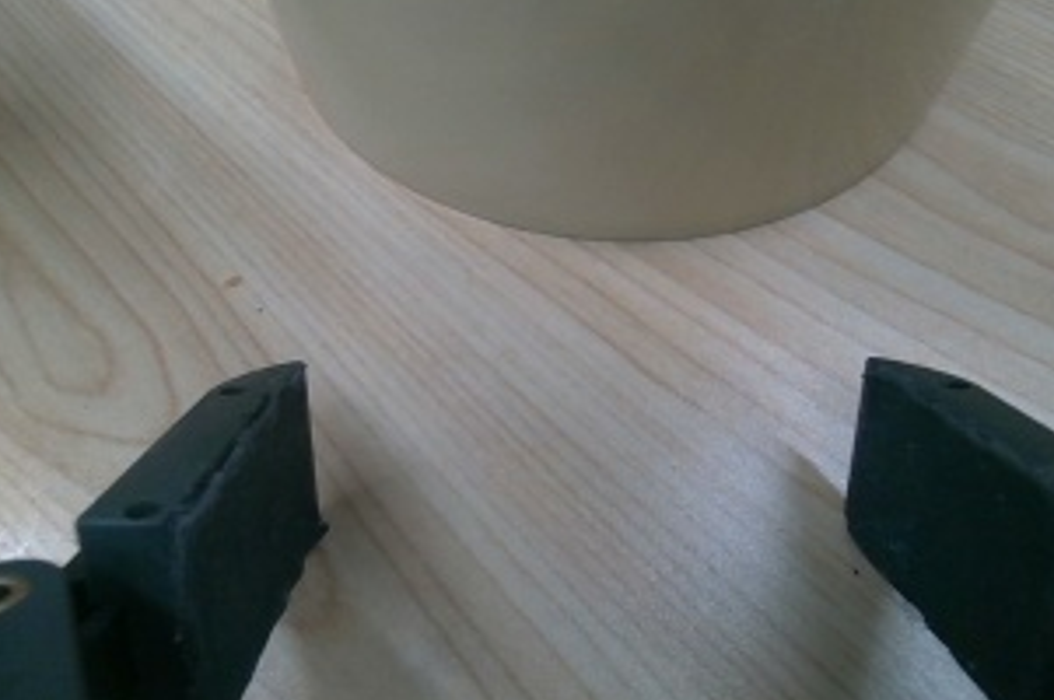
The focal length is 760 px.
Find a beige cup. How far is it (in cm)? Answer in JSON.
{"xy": [639, 85], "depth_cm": 9.9}
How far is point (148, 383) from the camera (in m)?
0.114
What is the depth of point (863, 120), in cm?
11.7
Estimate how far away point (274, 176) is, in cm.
13.4
